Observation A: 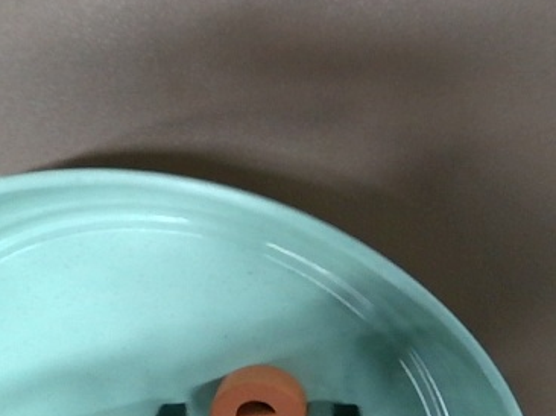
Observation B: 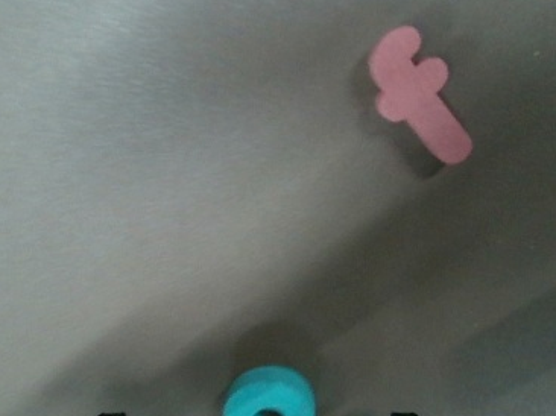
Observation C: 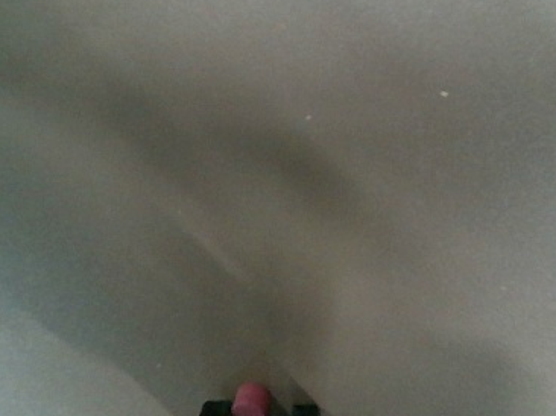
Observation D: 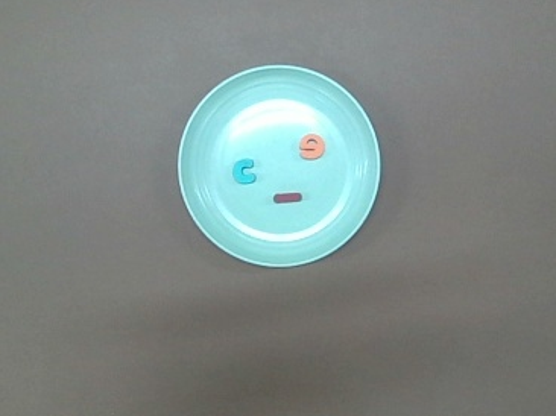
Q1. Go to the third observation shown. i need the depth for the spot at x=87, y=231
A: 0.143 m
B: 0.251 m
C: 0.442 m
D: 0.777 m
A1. A

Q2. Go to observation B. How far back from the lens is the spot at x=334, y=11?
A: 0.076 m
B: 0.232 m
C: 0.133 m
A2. C

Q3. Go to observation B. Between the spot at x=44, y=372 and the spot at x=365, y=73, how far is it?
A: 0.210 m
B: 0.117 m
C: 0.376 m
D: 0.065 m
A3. B

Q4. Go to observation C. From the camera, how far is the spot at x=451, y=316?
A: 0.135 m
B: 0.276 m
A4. A

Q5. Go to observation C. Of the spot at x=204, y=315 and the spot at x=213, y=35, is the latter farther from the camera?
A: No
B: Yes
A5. A

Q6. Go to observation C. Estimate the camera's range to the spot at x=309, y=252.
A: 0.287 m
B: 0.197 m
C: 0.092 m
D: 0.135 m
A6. D

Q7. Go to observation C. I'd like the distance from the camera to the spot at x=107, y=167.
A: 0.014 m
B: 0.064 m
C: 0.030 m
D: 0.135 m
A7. D

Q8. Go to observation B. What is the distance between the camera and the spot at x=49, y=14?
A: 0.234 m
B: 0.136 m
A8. B

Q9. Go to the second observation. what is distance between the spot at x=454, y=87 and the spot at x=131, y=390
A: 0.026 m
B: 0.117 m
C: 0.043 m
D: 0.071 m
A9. B

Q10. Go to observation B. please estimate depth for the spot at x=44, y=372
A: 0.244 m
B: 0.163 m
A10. B

